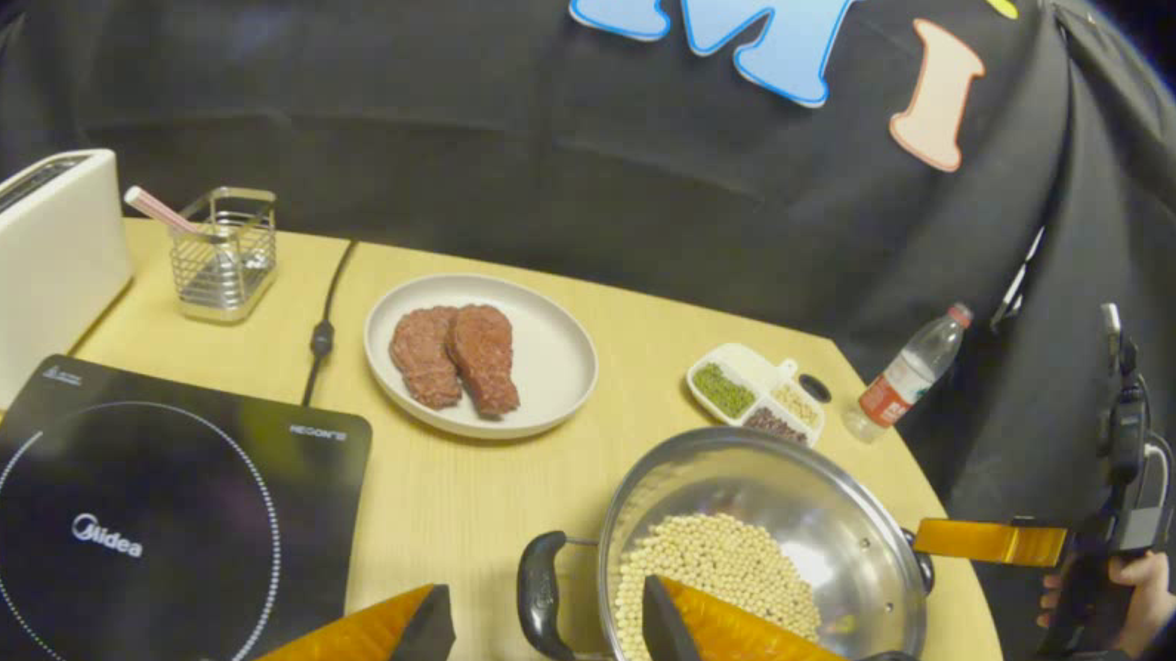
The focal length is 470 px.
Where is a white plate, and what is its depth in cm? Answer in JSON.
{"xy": [555, 357], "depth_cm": 47.7}
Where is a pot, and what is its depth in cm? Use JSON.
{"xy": [746, 475], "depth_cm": 35.3}
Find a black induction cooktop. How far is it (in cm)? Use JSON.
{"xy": [167, 507], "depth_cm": 18.4}
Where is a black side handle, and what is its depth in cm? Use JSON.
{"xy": [534, 564], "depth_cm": 21.2}
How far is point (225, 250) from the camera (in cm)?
33.9
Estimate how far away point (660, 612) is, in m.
0.125
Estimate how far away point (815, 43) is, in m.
0.423
